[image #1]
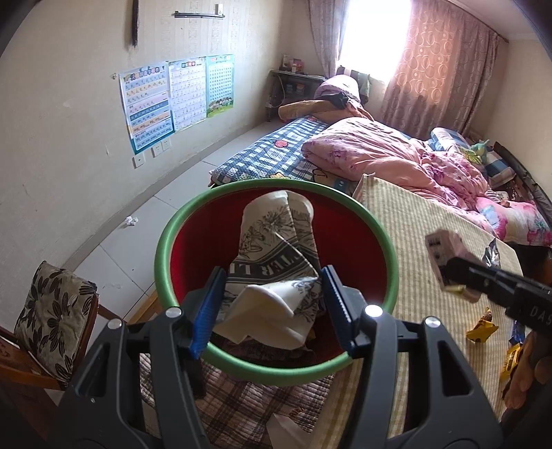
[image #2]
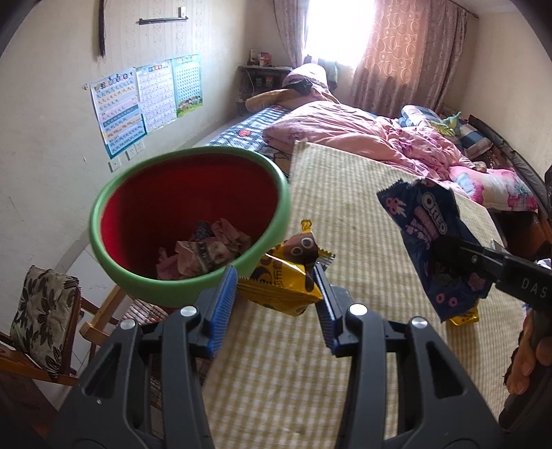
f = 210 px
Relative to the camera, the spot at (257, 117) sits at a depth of 1356 millimetres.
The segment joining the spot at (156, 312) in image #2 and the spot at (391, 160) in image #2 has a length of 1143 millimetres.
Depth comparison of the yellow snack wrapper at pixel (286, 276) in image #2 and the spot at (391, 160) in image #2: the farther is the spot at (391, 160) in image #2.
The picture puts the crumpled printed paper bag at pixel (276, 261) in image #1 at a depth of 105 millimetres.
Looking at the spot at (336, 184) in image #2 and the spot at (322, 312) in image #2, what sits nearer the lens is the spot at (322, 312) in image #2.
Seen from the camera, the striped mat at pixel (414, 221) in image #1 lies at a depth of 319 millimetres.
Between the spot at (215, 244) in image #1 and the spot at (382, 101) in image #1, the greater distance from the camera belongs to the spot at (382, 101) in image #1.
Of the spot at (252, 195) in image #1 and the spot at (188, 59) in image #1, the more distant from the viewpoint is the spot at (188, 59) in image #1.
